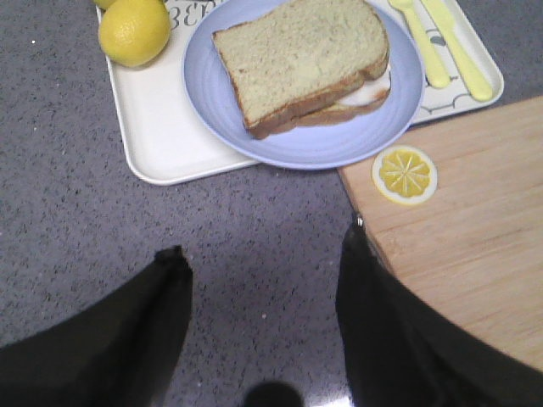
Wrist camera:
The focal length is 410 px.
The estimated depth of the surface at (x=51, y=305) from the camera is 32.6 cm.
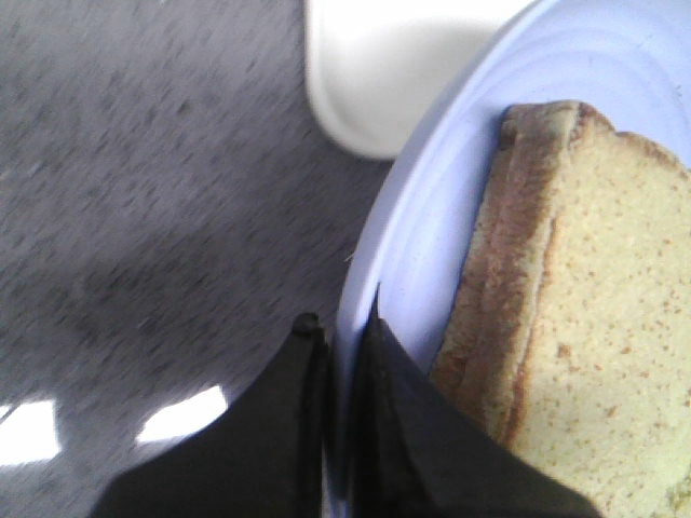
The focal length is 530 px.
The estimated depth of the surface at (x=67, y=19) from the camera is 20.8 cm.
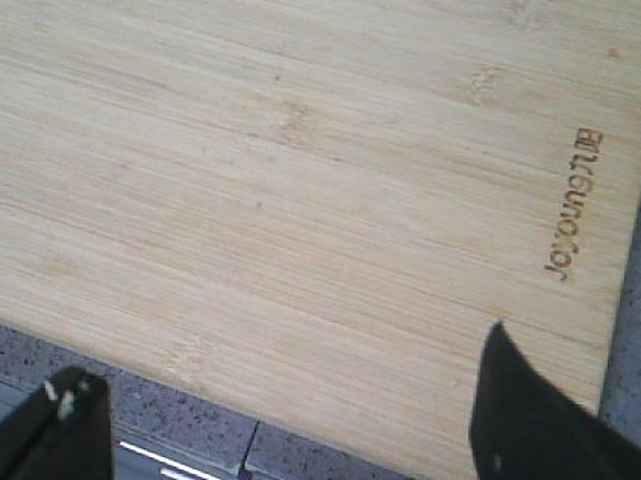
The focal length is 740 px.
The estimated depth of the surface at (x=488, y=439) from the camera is 11.1 cm.
